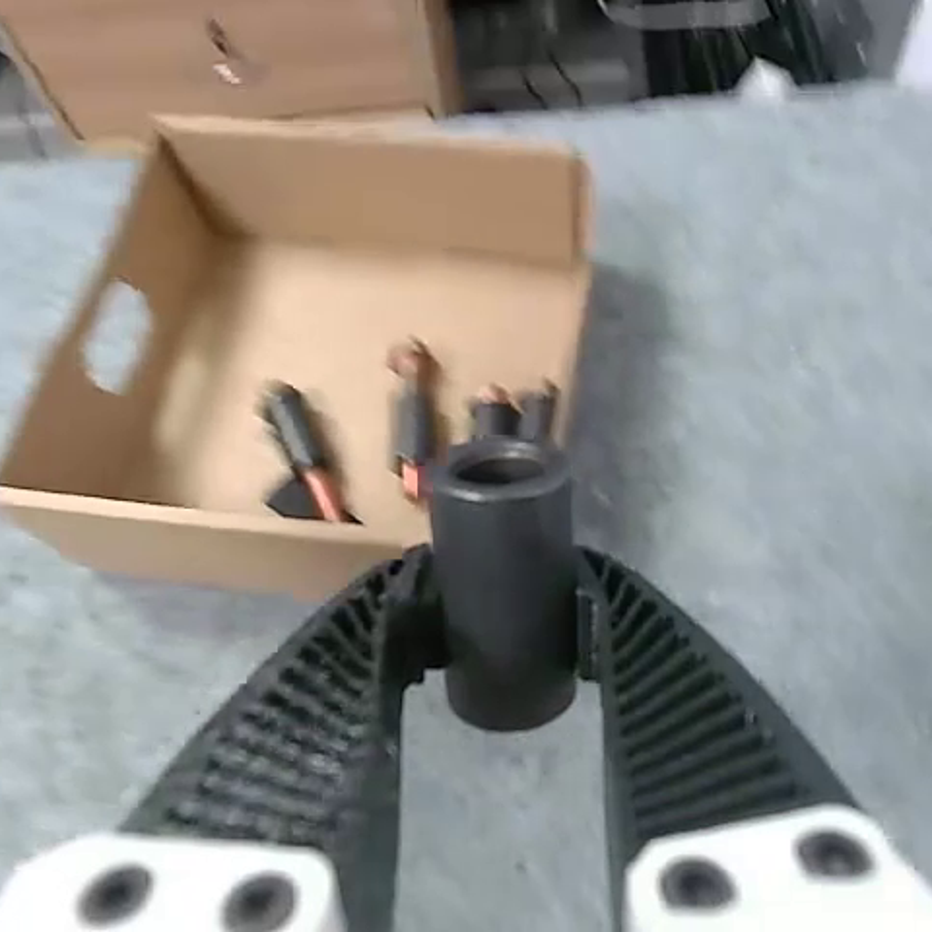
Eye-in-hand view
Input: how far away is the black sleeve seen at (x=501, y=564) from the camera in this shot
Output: 12.0 cm
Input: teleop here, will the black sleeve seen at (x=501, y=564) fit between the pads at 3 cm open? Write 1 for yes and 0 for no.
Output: 1
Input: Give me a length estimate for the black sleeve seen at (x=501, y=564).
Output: 4.4 cm
